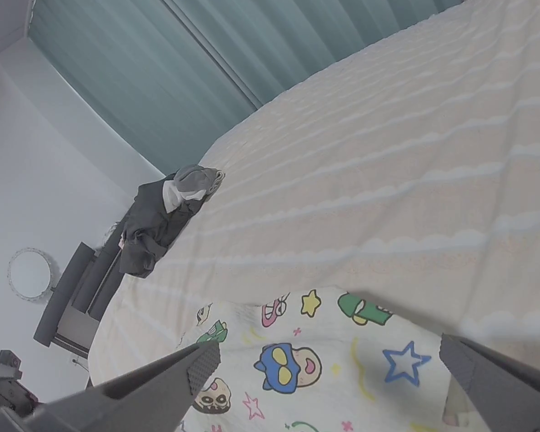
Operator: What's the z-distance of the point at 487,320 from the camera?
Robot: About 98 mm.
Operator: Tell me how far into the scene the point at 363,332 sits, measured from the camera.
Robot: About 125 mm.
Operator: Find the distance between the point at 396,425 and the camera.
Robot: About 78 mm.
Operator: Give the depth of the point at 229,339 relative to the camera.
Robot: About 226 mm.
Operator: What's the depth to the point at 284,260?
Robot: About 293 mm.
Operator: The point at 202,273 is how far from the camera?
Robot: About 437 mm.
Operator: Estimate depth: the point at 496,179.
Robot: About 144 mm.
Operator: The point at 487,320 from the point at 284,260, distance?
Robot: About 227 mm.
